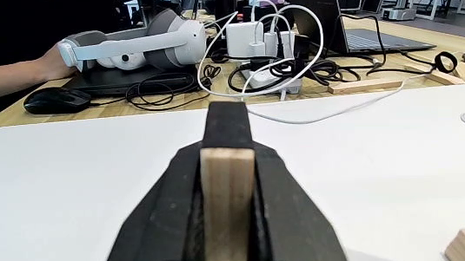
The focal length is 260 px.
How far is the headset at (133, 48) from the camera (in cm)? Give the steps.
True span: about 29.1 cm
Endpoints: (67, 65), (204, 31)
Span in pixels = sqrt((204 - 67)^2 + (65 - 31)^2) = 141 px
Depth = focal length * true span / span in pixels = 260 * 29.1 / 141 = 53.7 cm
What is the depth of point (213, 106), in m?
0.097
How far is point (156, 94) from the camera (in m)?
0.504
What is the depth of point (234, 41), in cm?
54.0
